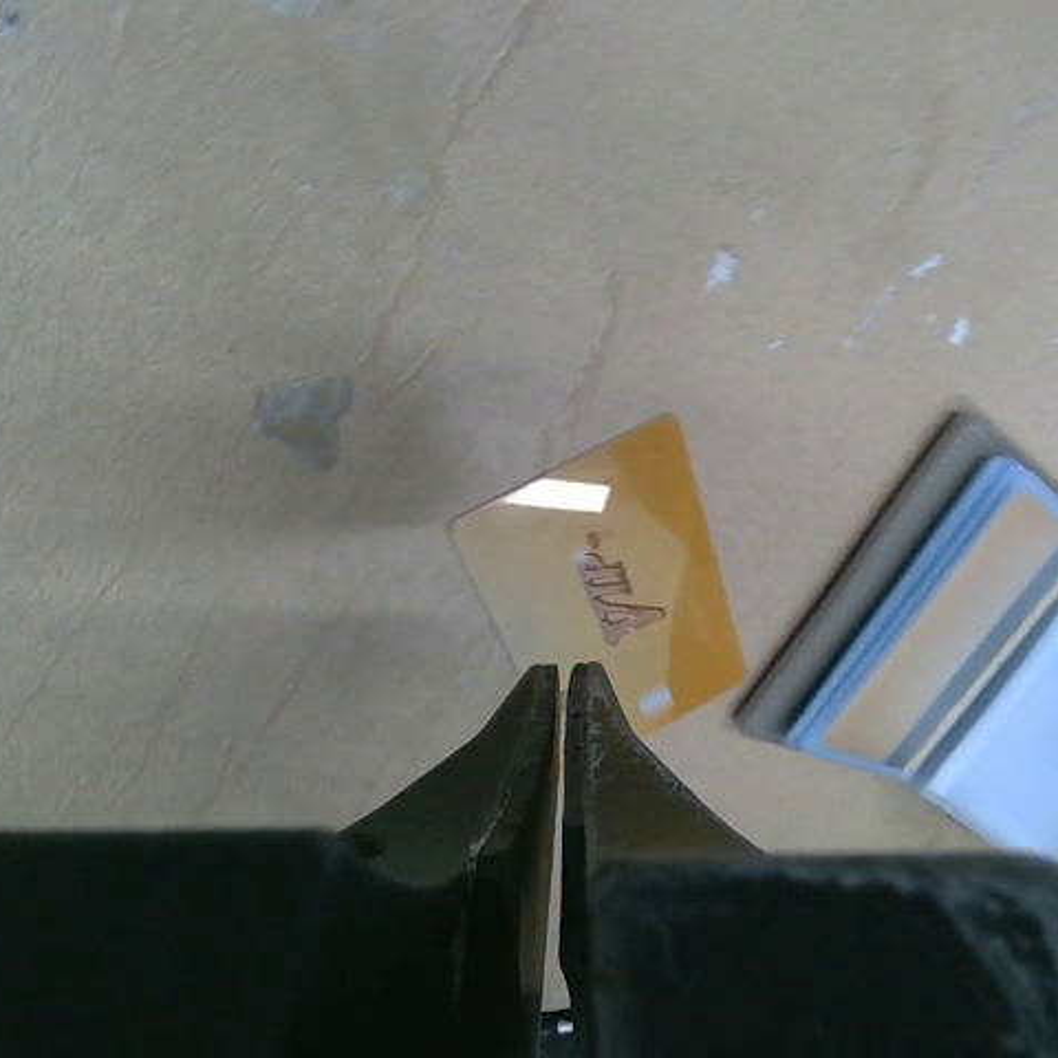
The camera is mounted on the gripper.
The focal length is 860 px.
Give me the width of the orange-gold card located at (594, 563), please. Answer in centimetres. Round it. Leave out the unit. 5
